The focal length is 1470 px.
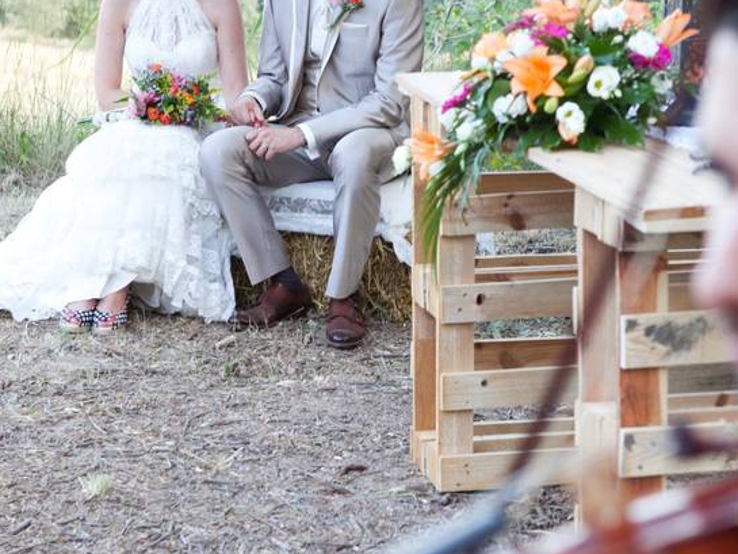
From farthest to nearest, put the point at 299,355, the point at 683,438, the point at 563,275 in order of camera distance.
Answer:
the point at 299,355 → the point at 563,275 → the point at 683,438

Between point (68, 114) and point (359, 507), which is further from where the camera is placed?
point (68, 114)

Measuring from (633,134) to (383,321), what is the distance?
3.12 meters

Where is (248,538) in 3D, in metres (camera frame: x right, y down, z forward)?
(-0.35, 0.76, 4.27)

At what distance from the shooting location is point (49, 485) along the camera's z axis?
15.6ft

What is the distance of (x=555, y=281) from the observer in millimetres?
4319

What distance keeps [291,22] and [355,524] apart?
290cm

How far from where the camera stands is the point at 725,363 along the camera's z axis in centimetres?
346

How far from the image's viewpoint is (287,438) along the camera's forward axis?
16.8 ft

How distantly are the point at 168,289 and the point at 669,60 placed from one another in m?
3.30

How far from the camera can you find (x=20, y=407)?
550 cm

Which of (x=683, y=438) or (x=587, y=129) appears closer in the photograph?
(x=683, y=438)

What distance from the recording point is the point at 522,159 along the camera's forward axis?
4745 millimetres

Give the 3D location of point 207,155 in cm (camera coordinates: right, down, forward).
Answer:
(-71, -54, 650)

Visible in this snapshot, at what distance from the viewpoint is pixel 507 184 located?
424 centimetres

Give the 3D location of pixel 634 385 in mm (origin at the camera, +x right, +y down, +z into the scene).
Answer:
(568, 232, 3122)

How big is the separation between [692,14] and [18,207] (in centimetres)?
565

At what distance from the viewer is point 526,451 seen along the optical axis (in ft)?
4.19

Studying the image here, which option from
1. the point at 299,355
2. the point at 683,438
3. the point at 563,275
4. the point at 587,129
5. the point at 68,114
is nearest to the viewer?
the point at 683,438

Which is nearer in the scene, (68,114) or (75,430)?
(75,430)

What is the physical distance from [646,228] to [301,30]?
3906 millimetres

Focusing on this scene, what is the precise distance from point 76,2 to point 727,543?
12999 mm

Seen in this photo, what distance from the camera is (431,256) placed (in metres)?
4.25
